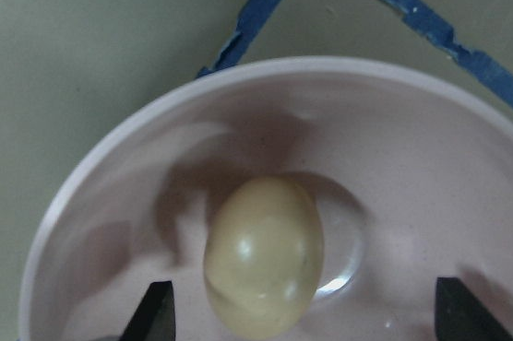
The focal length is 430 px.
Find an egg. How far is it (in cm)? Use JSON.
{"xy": [264, 242], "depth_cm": 14.5}
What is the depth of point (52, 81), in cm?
15.5
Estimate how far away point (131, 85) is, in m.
0.157
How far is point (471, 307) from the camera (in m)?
0.123
